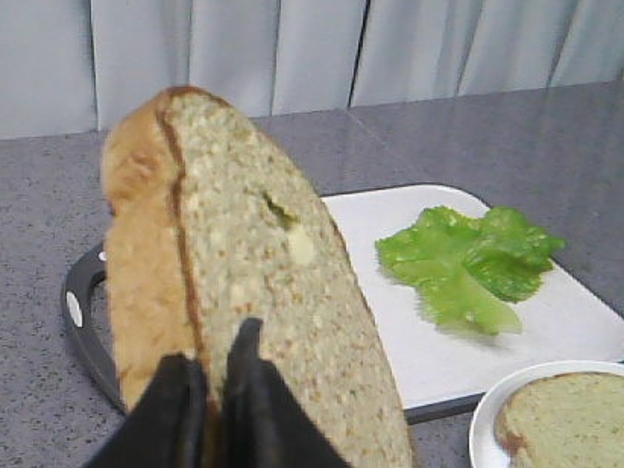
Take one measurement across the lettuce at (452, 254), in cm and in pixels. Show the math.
True size ~ 10.5 cm
Edge pixels: (402, 230), (531, 294)
Size in pixels = sqrt((531 - 402)**2 + (294 - 230)**2) = 144 px
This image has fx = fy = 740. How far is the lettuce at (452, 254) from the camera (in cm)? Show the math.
Depth = focal length * true size / size in pixels = 740 * 10.5 / 144 = 54.0 cm
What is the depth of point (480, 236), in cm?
55.2
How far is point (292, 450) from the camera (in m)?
0.089
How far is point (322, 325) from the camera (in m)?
0.170
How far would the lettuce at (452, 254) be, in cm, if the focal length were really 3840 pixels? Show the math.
Depth = focal length * true size / size in pixels = 3840 * 10.5 / 144 = 280.0 cm
